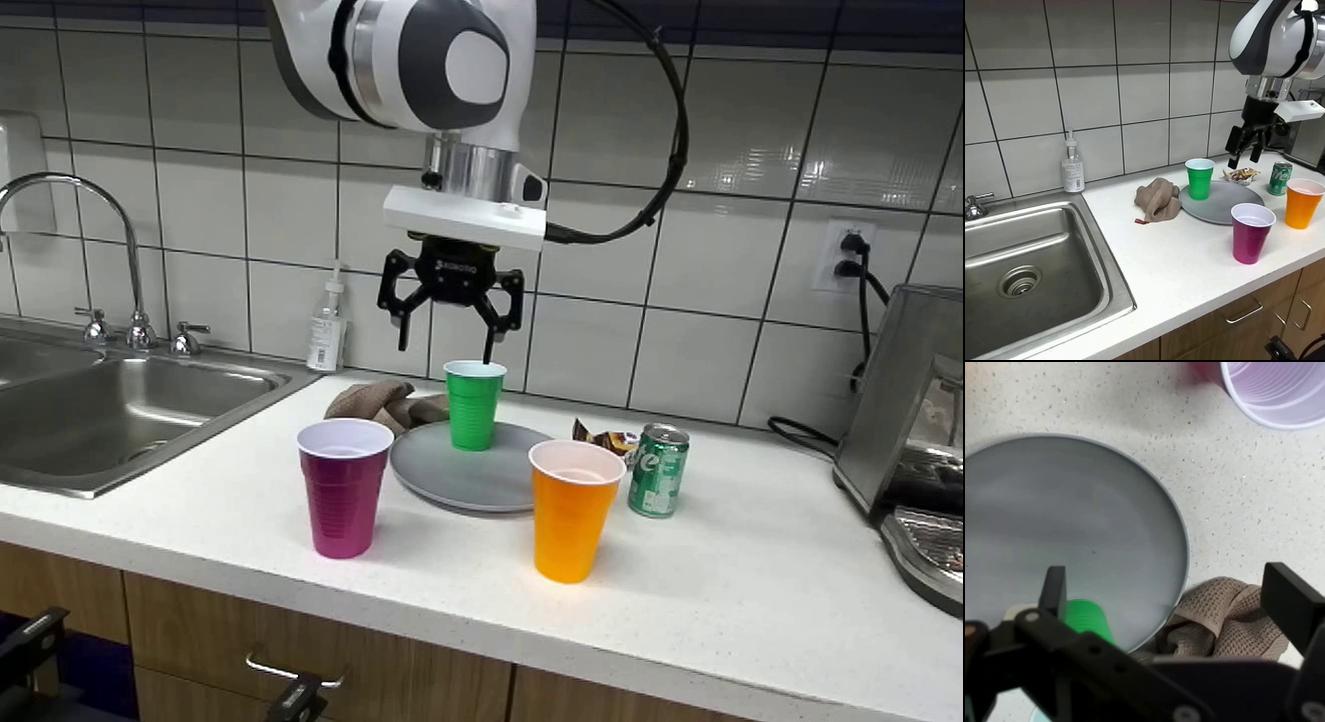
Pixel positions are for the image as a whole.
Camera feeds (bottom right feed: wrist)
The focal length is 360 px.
> From the cup at [1086, 617], how far is the brown cloth at [1222, 617] in millimeters?
135 mm
> From the grey plate at [1053, 502], how far is point [1049, 441] in millimeters?
57 mm
> From point [1301, 681], how far is point [1185, 391] in millimeters?
267 mm
> From point [1064, 685], how far is point [1202, 576] in millimeters?
313 mm
> From point [1077, 394], how far is point [1067, 449] in millimeters?
44 mm
